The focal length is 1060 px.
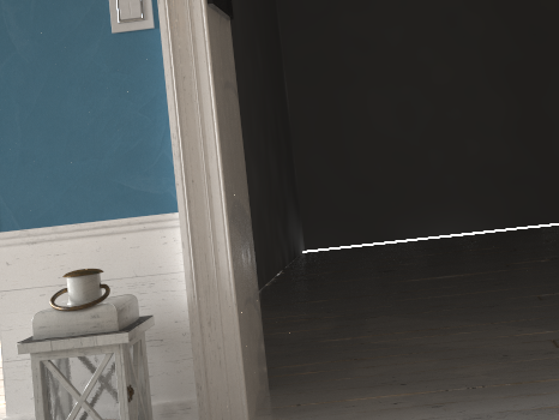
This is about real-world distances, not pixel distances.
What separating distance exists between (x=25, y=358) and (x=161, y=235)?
517 millimetres

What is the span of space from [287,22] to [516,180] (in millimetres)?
2352

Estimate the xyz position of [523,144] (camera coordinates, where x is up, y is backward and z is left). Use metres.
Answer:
(0.54, -8.81, -2.04)

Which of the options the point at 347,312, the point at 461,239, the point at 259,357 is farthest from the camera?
the point at 461,239

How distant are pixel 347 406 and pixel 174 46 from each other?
1131 millimetres

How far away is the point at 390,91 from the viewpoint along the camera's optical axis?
892 cm

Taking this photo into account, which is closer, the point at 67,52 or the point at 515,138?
the point at 67,52

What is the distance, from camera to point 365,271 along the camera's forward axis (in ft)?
22.1

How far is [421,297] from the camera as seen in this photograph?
5219 millimetres

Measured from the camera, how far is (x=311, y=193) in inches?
356

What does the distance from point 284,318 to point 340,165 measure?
4.08m

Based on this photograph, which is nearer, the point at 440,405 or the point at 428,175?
the point at 440,405

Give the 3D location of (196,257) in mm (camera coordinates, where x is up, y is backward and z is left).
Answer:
(-129, -3015, 231)

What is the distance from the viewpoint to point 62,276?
9.41 ft

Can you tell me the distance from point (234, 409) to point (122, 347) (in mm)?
437

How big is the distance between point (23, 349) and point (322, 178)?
637 centimetres

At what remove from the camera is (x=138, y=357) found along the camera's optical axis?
9.56ft

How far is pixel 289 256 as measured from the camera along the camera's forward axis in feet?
26.2

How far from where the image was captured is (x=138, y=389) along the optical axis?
9.46 feet

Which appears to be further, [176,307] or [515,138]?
[515,138]

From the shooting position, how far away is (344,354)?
3914 millimetres

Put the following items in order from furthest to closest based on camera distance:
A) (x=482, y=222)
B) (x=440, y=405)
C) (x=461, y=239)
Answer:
(x=482, y=222), (x=461, y=239), (x=440, y=405)

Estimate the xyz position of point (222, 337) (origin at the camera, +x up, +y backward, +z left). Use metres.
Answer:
(-0.35, -3.03, 0.16)
